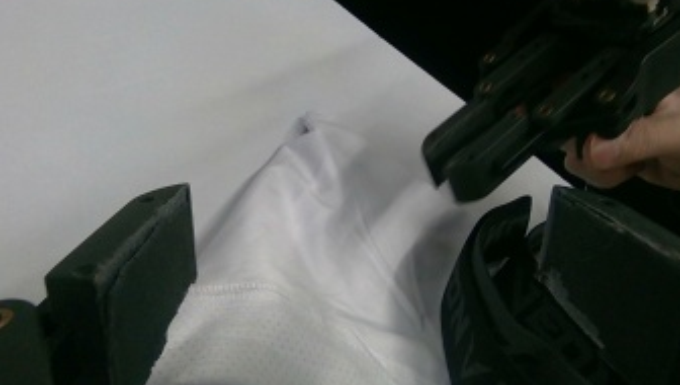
Report the depth value at the spot at pixel (x=537, y=80).
Options: 207 millimetres | 95 millimetres
207 millimetres
Distance of the spot at pixel (x=336, y=61) from the lens?
Options: 359 millimetres | 581 millimetres
359 millimetres
what is distance between the spot at pixel (x=164, y=90) and the spot at pixel (x=369, y=313)
Options: 159 millimetres | 98 millimetres
159 millimetres
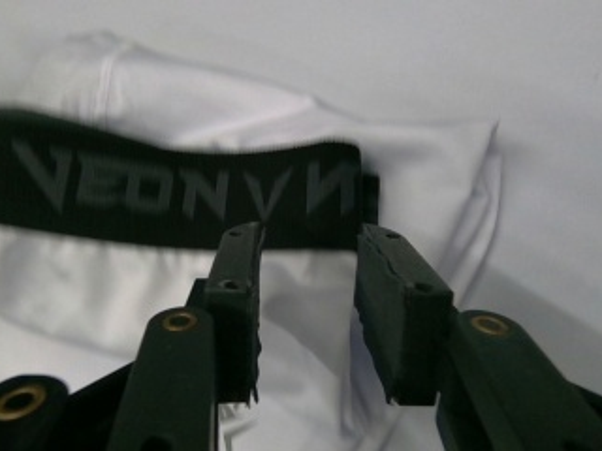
Report the depth value at the spot at pixel (x=175, y=258).
Options: 132 millimetres | 285 millimetres
132 millimetres
Distance of the spot at pixel (x=290, y=200) from the lens?
Options: 62 millimetres | 129 millimetres
129 millimetres
what is distance between the spot at pixel (x=175, y=258) and the spot at pixel (x=403, y=367)
Options: 181 millimetres | 85 millimetres
85 millimetres
